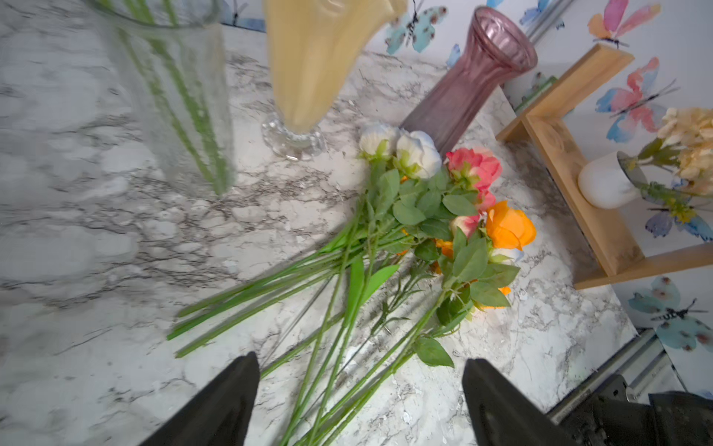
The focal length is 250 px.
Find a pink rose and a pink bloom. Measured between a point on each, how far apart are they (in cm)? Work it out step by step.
Pink rose: at (474, 166), depth ≈ 39.0 cm
Pink bloom: at (466, 223), depth ≈ 36.6 cm
Offset across the image ≈ 8.7 cm
Depth offset = 39.0 - 36.6 = 2.4 cm
Distance = √(offset across the image² + depth offset²) = √(8.7² + 2.4²) = 9.0 cm
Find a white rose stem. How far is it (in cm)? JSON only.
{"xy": [266, 361], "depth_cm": 27.5}
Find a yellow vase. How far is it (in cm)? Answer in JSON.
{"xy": [320, 33], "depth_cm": 21.1}
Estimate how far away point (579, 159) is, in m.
0.590
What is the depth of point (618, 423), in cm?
36.4
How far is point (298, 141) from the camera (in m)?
0.370
